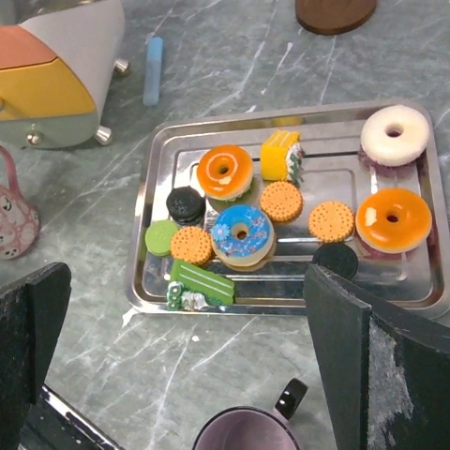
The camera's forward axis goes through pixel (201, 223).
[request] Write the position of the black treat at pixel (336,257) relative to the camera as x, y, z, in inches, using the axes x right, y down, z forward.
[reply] (5.5, 1.4, 16.6)
